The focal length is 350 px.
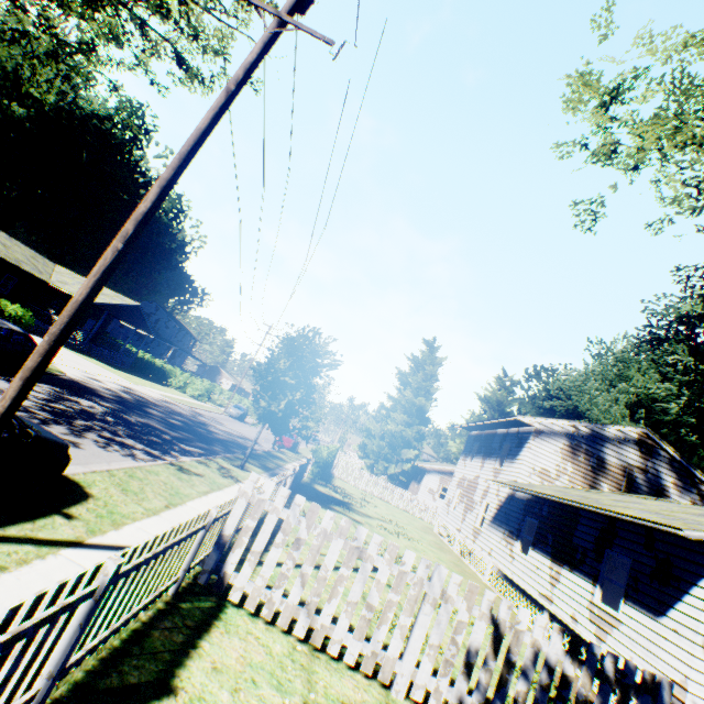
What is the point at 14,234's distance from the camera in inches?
2987

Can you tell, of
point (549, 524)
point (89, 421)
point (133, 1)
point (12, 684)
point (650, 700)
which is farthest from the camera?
point (133, 1)

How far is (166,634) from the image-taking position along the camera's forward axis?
14.6 ft

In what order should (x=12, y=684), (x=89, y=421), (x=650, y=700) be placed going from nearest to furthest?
(x=12, y=684), (x=650, y=700), (x=89, y=421)

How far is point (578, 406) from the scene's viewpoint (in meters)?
32.5

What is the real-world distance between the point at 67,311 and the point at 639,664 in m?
14.0

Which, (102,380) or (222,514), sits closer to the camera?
(222,514)

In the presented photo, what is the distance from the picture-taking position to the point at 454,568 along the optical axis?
17.0 meters

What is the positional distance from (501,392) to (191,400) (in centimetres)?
3823

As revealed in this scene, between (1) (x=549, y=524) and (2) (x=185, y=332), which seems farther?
(2) (x=185, y=332)

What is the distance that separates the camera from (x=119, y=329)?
52.8 metres

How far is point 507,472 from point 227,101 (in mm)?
20222

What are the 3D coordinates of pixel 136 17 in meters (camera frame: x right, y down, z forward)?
(-10.03, -15.63, 16.42)

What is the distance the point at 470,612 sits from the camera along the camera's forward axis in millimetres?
5656

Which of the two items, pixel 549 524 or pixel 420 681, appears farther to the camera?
pixel 549 524

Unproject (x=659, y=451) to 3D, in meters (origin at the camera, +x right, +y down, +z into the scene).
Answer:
(16.10, 5.21, 18.44)

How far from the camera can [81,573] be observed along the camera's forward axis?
2783mm

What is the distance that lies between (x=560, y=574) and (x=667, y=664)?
4.35 m

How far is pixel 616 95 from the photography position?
14.5 metres

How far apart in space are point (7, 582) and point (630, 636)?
42.9 feet

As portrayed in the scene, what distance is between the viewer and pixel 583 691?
5418 mm

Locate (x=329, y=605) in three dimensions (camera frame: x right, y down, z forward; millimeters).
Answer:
(-362, 4066, 5645)

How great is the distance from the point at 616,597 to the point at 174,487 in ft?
67.1
